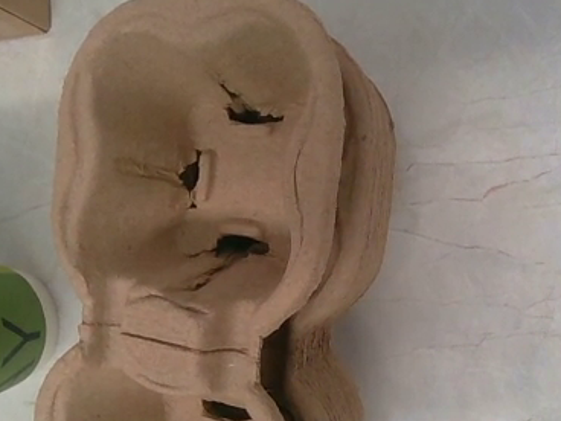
Going by depth from the camera, is point (366,305) the nearer one relative to point (131,359)?
=> No
Do you think point (326,363) or point (461,157) is closer to the camera?
=> Point (326,363)
Which has the lower depth value, point (141,307) or point (477,49)?
=> Point (141,307)
Estimate the distance that separates point (185,41) and point (326,363).
=> 0.119 m
